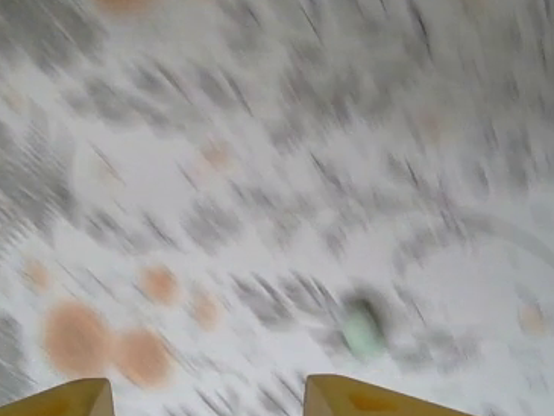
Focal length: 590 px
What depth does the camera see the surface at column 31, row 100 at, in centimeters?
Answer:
~31.7 centimeters
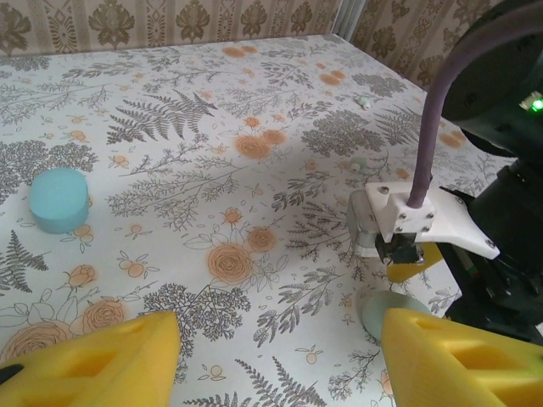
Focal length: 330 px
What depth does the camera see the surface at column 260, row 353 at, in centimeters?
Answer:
~24.9 centimeters
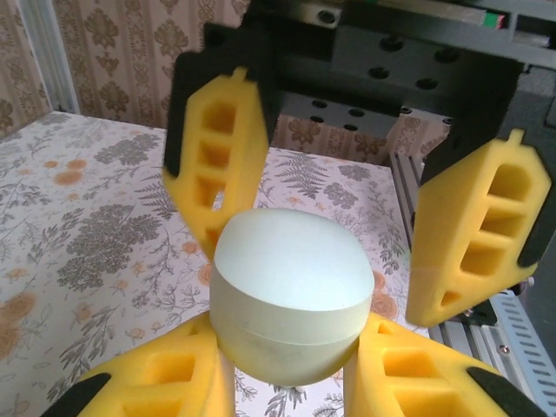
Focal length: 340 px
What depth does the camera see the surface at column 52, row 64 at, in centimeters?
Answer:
~68.9 centimeters
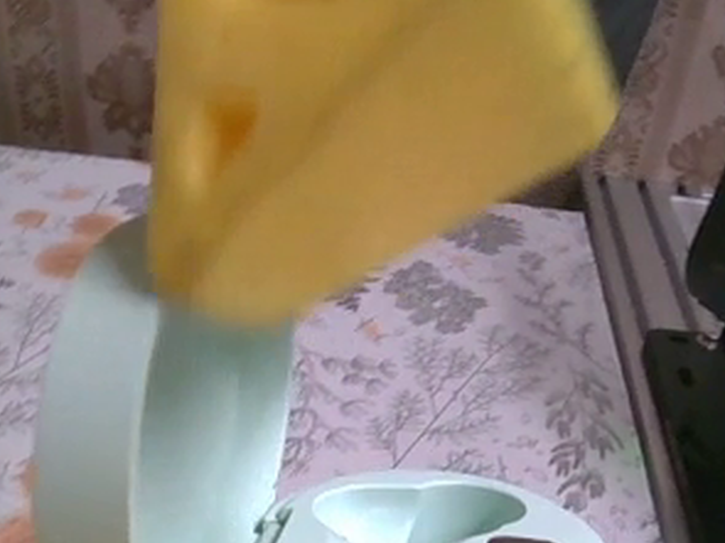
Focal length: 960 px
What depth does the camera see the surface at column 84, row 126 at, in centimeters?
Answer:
~72.5 centimeters
